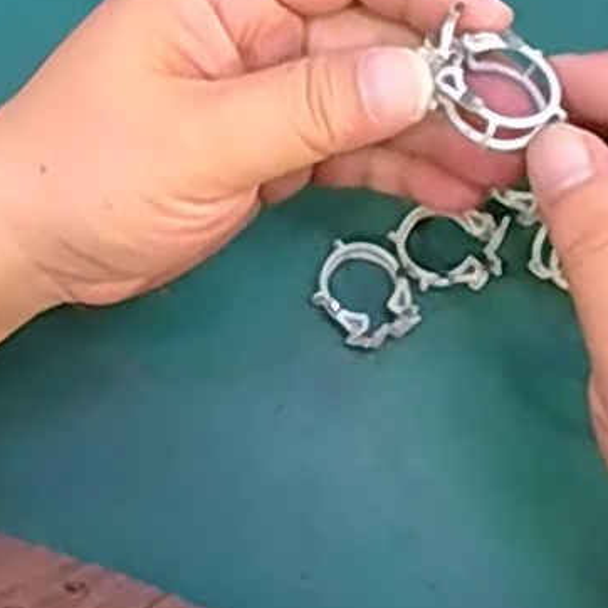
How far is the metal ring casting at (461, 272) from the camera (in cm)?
32.1
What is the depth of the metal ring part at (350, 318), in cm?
31.7
